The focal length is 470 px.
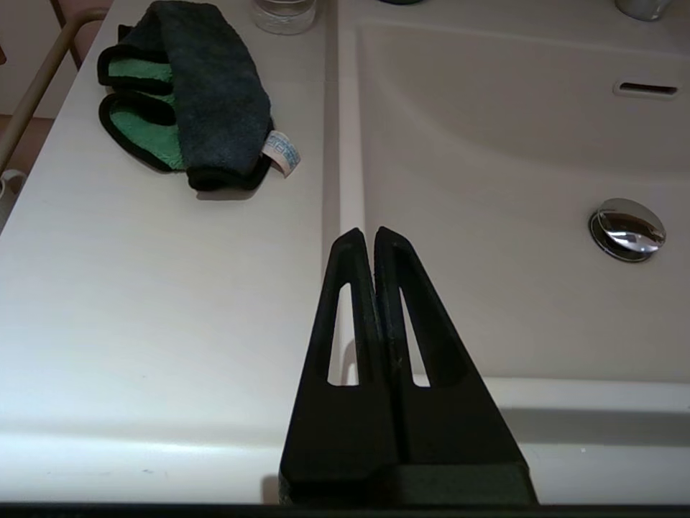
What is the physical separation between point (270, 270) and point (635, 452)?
250mm

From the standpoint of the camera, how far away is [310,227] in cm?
34.5

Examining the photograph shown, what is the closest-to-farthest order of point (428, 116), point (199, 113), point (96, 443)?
point (96, 443)
point (199, 113)
point (428, 116)

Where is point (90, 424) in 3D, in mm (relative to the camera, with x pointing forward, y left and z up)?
(245, 139, -90)

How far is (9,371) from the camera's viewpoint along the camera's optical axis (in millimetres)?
253

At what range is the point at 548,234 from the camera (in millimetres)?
417

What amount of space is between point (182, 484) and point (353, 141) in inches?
9.32

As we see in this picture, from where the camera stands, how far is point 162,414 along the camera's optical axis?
25.3 cm

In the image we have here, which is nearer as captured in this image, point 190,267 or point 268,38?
point 190,267

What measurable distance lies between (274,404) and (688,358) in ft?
1.036

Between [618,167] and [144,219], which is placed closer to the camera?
[144,219]

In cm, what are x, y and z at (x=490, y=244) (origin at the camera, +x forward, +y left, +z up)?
(39.8, -12.3, 1.2)

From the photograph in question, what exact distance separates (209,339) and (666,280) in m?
0.380

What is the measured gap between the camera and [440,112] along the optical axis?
0.465 metres

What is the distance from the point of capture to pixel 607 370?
338mm

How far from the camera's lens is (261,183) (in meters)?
0.363

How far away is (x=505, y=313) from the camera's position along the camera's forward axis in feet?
1.165

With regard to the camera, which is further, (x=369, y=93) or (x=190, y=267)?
(x=369, y=93)

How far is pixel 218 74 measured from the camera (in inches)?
14.33

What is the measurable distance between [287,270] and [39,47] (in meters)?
0.500

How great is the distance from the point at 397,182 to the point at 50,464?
31.8cm

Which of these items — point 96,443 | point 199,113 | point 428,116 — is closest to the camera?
point 96,443

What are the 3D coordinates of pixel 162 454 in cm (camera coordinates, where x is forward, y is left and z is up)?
(24.3, 9.8, -10.5)
